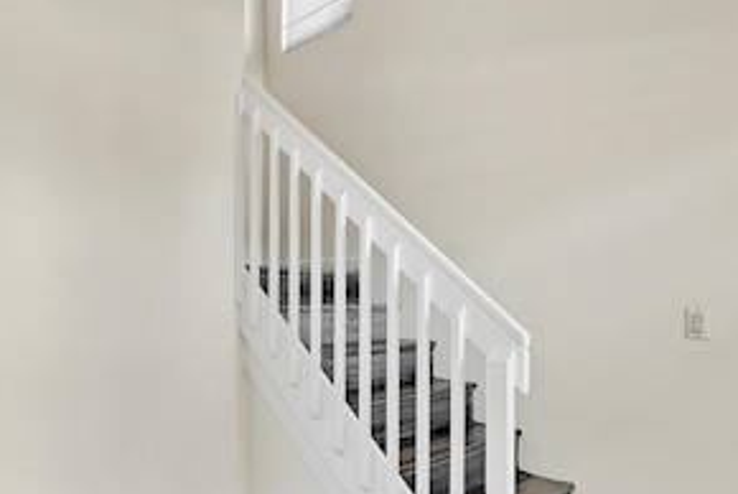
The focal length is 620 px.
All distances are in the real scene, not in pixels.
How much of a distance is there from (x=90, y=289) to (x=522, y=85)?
206 centimetres

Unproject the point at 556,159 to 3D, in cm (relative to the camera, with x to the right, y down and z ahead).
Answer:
(77, -36, 278)

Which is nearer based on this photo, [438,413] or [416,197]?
[438,413]

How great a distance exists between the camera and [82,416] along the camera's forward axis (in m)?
2.16

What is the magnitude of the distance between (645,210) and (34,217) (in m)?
2.28

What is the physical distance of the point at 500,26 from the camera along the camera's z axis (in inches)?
120

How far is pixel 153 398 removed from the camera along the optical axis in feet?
7.85

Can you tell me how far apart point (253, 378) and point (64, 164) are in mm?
1197

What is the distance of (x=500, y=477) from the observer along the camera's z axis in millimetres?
1780

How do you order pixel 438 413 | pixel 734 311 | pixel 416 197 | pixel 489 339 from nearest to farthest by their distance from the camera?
pixel 489 339
pixel 734 311
pixel 438 413
pixel 416 197

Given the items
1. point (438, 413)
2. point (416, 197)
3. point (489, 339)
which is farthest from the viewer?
point (416, 197)

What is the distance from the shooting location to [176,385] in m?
2.48

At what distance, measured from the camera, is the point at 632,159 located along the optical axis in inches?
101

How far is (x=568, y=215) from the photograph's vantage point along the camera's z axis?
2725mm

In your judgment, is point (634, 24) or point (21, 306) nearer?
point (21, 306)

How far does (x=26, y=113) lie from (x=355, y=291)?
6.77 ft

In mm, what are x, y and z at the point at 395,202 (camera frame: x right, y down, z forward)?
(113, -220, 3358)

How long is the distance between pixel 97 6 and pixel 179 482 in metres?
1.93

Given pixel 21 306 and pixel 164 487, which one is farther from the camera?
pixel 164 487

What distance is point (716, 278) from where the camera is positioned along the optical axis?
236 centimetres

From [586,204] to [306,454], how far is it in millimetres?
1546

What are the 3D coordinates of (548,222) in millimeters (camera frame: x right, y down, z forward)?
(747, -87, 2780)

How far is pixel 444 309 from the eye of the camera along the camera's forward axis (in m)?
2.05
